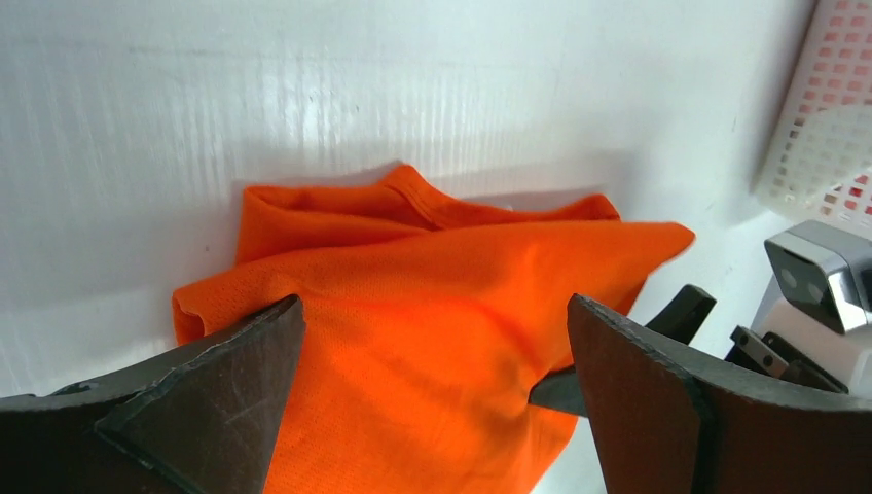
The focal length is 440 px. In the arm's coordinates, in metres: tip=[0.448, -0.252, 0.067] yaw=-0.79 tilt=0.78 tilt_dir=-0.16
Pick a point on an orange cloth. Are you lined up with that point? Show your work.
Orange cloth: at (434, 278)
Spot straight below the gripper: (399, 286)
Error right in the image ≈ 0.016 m
Error up in the image ≈ -0.001 m
Image right, in the arm's axes = (cos(yaw), sin(yaw)) = (cos(-0.79), sin(-0.79)) = (0.704, -0.710)
Image up, in the arm's axes = (-sin(yaw), cos(yaw)) = (0.710, 0.704)
Move = error right * image right + error up * image up = 0.016 * (0.704, -0.710) + (-0.001) * (0.710, 0.704) = (0.011, -0.012) m
Target = tip + move = (0.448, -0.252) + (0.011, -0.012) = (0.459, -0.264) m
Length of the move = sqrt(0.011^2 + (-0.012)^2) = 0.016 m
Lined up (within 0.02 m)? 0.016 < 0.02, so yes
